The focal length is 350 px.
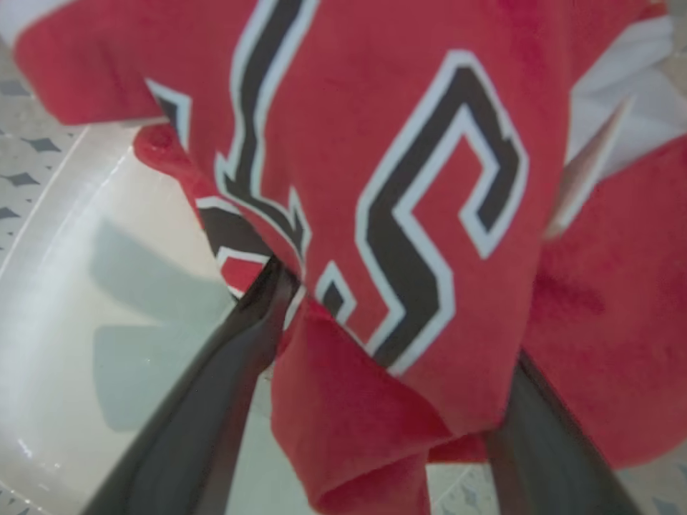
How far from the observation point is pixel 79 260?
111mm

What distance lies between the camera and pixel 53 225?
0.334 ft

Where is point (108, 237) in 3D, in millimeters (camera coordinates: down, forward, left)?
(-6, 113, 75)

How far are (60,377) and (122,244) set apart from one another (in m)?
0.055

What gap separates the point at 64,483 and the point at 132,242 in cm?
10.2

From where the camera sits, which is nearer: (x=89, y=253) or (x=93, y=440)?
(x=89, y=253)

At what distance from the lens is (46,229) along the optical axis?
0.333ft

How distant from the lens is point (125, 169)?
0.349 ft

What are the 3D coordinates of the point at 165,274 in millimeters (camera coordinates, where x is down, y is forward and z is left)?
(6, 126, 63)

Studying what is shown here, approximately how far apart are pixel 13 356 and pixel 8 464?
0.135 feet

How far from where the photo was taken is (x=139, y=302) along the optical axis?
0.126 m

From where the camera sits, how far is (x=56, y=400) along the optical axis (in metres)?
0.127

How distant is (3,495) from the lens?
11.5cm

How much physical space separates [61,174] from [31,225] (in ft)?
0.057

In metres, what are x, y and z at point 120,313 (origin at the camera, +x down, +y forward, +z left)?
(0.020, 0.124, 0.078)

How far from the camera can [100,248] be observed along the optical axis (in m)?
0.112

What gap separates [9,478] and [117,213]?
0.327ft

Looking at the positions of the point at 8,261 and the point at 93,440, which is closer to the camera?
the point at 8,261

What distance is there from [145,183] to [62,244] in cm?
3.0

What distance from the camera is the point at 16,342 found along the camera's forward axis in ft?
0.359
